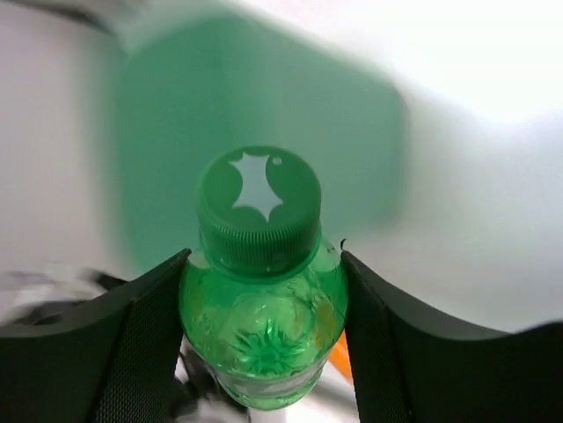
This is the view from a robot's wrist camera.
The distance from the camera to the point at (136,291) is ten centimetres.
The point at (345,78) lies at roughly forty-three centimetres from the camera.
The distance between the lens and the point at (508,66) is thirty-three centimetres.
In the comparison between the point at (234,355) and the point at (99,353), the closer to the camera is the point at (99,353).
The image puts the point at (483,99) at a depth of thirty-four centimetres.
